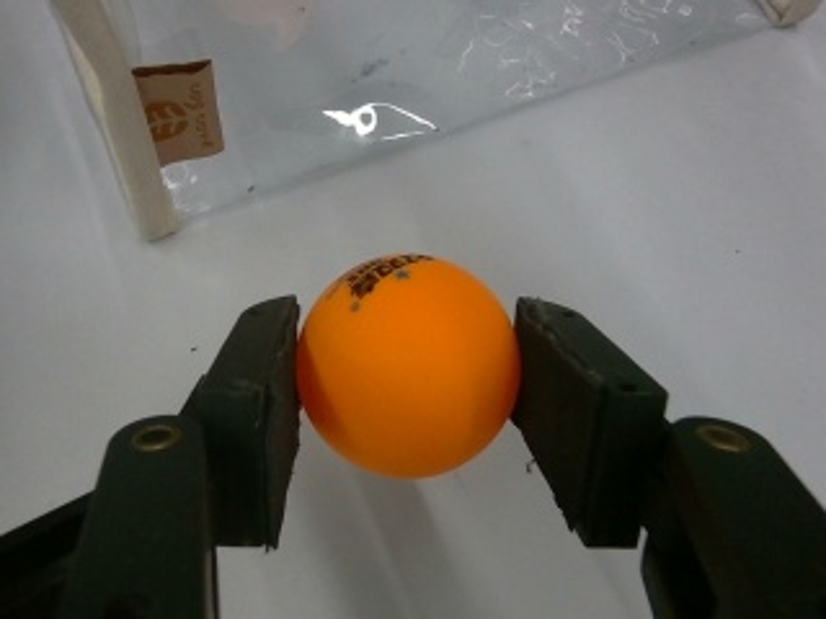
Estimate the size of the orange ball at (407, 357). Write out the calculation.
Actual span ≈ 3.2 cm
Edges: (407, 256), (407, 475)
Span in the image = 475 - 256 = 219 px
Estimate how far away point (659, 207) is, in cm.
17.7
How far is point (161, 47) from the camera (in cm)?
19.5
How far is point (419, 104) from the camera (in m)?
0.189
